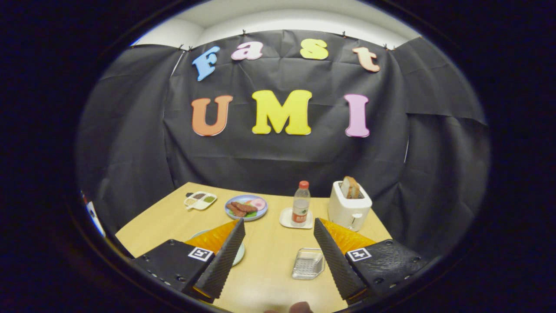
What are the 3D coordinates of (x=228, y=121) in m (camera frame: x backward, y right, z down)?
(-0.795, -0.335, -0.271)

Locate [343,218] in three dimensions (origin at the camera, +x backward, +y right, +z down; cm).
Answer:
(-41.7, 21.8, 23.8)

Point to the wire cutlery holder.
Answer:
[308,263]

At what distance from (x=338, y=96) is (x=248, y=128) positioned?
58.4 cm

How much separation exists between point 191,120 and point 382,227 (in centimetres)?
131.8

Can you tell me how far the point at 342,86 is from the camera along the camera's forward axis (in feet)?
2.257

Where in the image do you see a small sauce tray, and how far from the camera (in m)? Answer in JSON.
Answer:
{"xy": [200, 201], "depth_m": 0.603}

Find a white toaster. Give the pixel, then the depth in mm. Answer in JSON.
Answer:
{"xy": [349, 207], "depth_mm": 398}

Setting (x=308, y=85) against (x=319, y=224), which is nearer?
(x=319, y=224)

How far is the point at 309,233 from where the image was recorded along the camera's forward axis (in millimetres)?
449

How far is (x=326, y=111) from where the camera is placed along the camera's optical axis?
2.415 ft

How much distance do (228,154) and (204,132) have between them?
9.80 inches

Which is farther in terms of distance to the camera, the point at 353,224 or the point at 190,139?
the point at 190,139

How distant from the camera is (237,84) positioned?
742mm

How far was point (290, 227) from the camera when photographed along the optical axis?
19.12 inches

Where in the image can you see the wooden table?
[269,278]

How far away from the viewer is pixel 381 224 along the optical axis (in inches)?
16.63

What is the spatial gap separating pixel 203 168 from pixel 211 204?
369 mm

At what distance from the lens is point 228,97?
0.762 m

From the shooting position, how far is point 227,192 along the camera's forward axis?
760mm

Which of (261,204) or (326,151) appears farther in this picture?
(326,151)

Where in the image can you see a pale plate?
[239, 254]

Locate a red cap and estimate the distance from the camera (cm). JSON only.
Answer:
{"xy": [304, 185], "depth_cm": 44.4}
